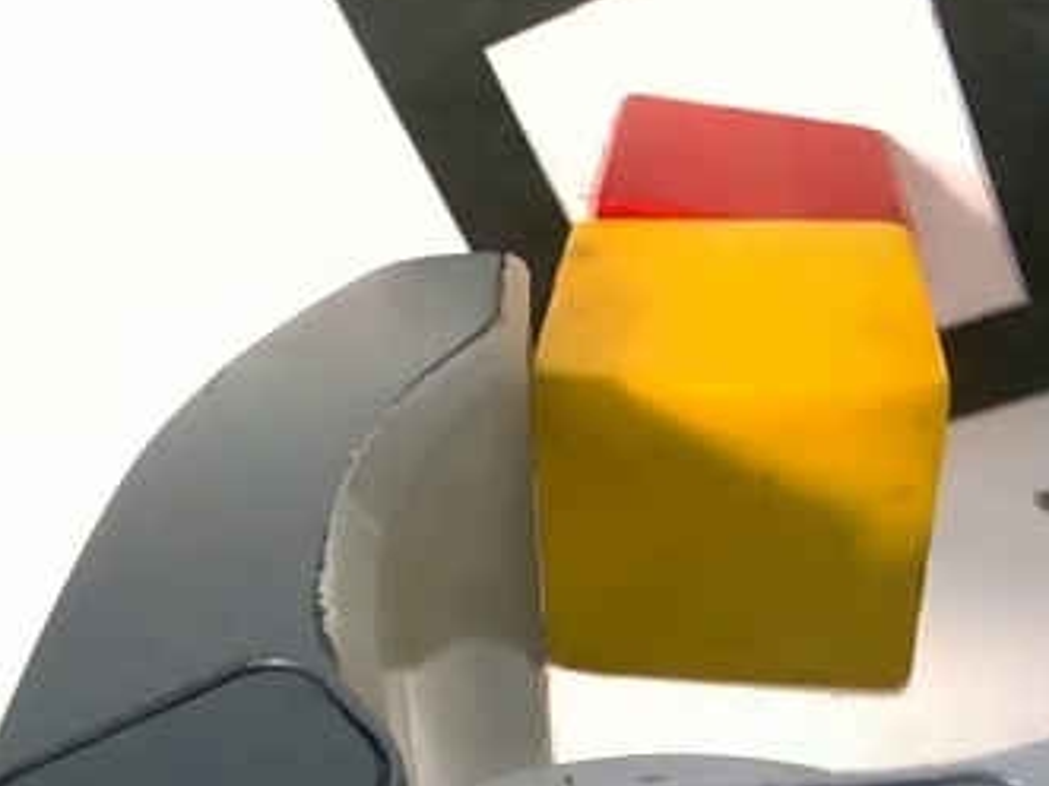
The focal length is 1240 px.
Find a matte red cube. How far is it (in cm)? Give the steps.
Pixel: (676, 160)
Edges: (608, 156), (893, 165)
Apparent size = sqrt((893 - 608)^2 + (165 - 156)^2) = 285 px
Physical size: about 4.1 cm
Depth = focal length * physical size / apparent size = 1240 * 4.1 / 285 = 17.8 cm
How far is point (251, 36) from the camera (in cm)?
19.2
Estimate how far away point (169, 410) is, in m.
0.233
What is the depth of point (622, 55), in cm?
18.4
